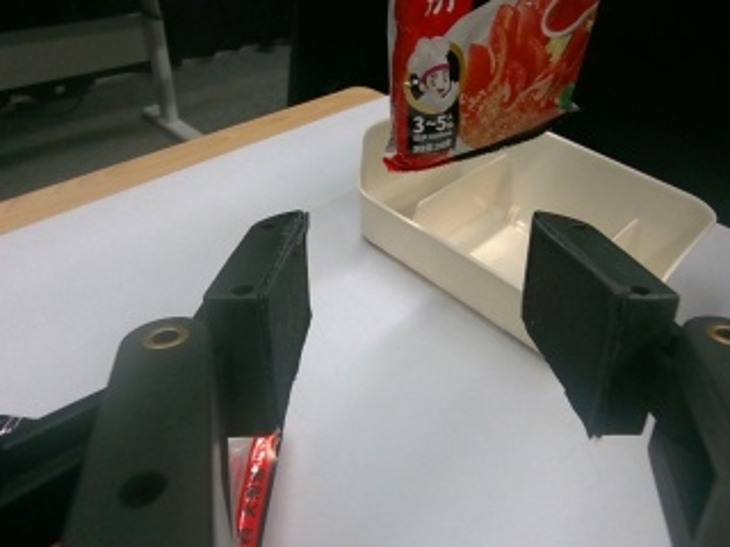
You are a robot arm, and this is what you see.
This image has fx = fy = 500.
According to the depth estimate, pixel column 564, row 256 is 9.0 centimetres from the camera.
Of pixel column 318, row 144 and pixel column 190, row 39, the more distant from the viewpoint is pixel column 190, row 39.
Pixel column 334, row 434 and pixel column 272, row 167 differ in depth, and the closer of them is pixel column 334, row 434.
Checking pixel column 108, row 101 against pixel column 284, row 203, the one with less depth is pixel column 284, row 203.
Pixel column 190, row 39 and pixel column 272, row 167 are 211.6 centimetres apart.
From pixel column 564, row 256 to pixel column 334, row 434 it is 22.2 centimetres.
